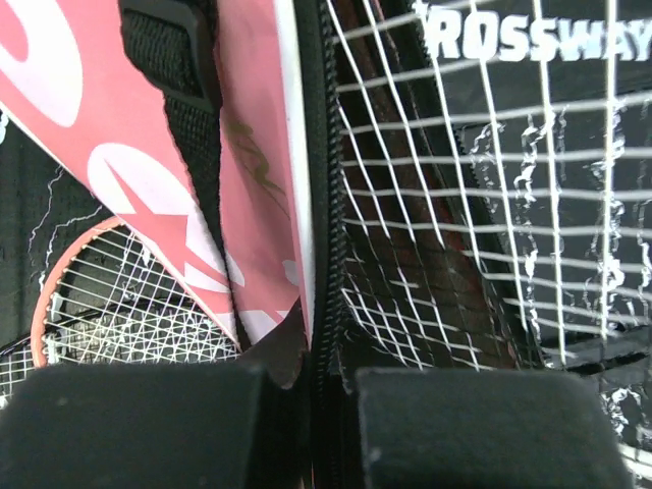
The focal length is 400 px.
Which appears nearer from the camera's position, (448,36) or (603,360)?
(448,36)

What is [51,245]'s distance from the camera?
0.914 ft

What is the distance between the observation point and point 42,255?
0.28m

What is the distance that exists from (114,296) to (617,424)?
1.757 ft

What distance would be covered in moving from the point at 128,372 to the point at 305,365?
0.05 m

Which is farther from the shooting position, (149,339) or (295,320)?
(149,339)

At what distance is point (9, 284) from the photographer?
0.885 feet

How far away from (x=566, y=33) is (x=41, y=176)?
514 mm

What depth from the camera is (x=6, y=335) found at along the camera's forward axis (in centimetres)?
26.8

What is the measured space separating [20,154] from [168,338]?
16.6 cm

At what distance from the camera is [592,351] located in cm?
43.3

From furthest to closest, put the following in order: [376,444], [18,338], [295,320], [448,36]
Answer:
[448,36] > [18,338] > [295,320] > [376,444]

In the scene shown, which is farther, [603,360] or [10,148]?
[603,360]

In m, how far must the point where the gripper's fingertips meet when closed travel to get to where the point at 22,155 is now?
0.26

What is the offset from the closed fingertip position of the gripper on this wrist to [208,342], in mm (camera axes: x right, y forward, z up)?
(-90, 155, -53)

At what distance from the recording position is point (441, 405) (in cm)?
3.2

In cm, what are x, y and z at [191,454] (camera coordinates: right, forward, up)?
(-1.0, 3.0, -1.6)

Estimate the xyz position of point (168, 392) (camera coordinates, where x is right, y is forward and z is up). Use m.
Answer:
(-0.013, 0.032, -0.012)

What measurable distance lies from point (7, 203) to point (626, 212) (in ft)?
1.99

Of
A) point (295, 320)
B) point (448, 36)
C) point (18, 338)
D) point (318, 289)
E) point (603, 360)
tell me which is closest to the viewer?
point (318, 289)

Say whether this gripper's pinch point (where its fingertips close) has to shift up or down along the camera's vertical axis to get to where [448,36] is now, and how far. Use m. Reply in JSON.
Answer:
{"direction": "up", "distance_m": 0.224}

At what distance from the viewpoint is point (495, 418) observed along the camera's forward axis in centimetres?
3.1

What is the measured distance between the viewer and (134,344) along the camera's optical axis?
0.938ft

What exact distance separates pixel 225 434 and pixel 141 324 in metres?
0.29

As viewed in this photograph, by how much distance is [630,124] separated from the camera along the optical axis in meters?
0.47

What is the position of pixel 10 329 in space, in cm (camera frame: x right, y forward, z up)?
(-21.7, 26.9, -5.6)

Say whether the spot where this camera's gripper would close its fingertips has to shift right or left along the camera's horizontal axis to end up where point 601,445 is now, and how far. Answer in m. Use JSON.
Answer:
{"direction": "right", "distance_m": 0.023}
